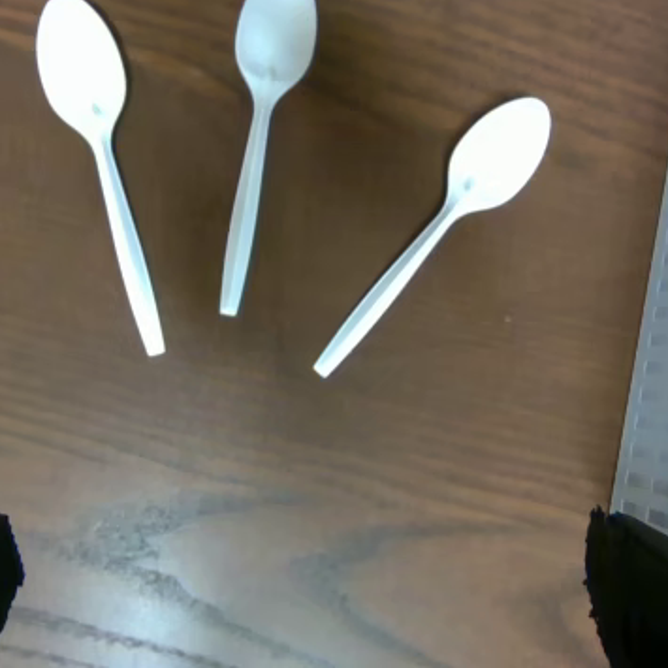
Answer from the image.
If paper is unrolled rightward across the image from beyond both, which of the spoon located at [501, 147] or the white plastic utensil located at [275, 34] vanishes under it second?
The spoon
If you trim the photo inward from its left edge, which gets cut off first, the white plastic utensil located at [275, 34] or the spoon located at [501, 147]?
The white plastic utensil
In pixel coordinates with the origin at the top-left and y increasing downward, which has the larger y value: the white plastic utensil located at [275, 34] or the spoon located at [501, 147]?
The spoon
